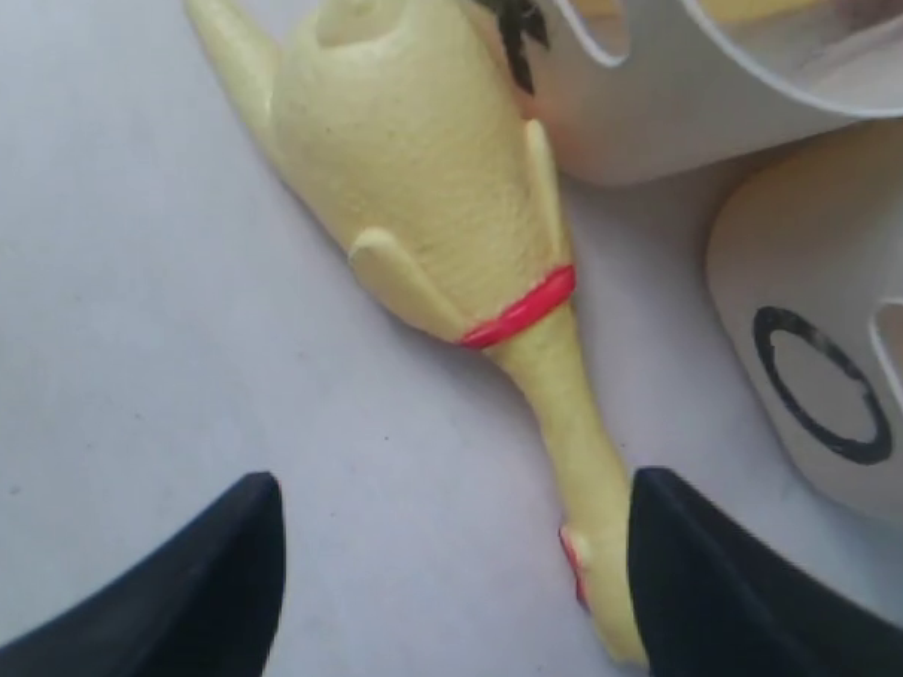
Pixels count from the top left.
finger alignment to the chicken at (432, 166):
Left: 0.2 inches, up: 1.6 inches.
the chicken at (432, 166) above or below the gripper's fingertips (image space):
Above.
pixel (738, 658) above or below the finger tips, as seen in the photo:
Below.
